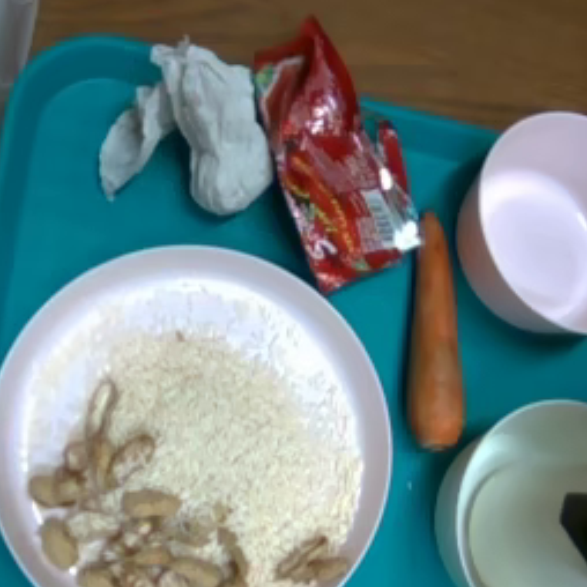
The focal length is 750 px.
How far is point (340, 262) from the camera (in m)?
0.364
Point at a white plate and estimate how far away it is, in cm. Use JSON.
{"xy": [172, 287], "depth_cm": 35.9}
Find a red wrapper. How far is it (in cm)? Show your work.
Pixel: (347, 195)
Edge pixels: (293, 40), (378, 268)
Apparent size = √((378 - 293)² + (268 - 40)²) = 243 px
Real size ≈ 11.9 cm
Depth = focal length × real size / apparent size = 750 × 11.9 / 243 = 36.7 cm
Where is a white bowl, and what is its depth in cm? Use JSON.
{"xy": [567, 229], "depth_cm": 42.7}
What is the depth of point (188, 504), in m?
0.341
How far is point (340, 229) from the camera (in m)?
0.367
